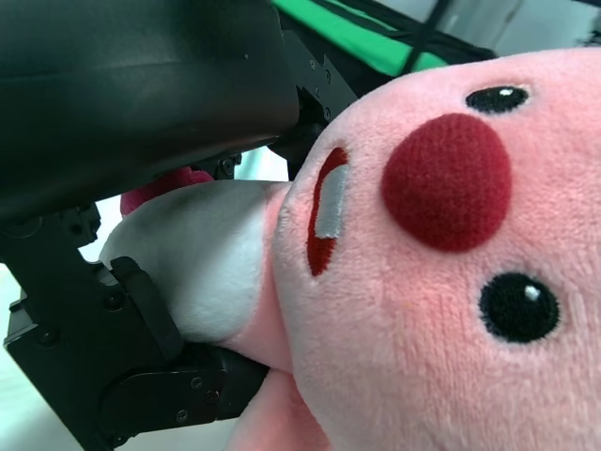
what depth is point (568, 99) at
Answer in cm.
About 6.5 centimetres.
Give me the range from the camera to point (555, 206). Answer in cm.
Roughly 6.1 centimetres from the viewpoint.
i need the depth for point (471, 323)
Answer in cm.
I'd estimate 6.3 centimetres.
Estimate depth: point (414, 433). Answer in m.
About 0.066 metres from the camera.
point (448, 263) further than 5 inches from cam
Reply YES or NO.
NO.
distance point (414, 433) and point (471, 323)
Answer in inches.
It's about 0.9 inches.
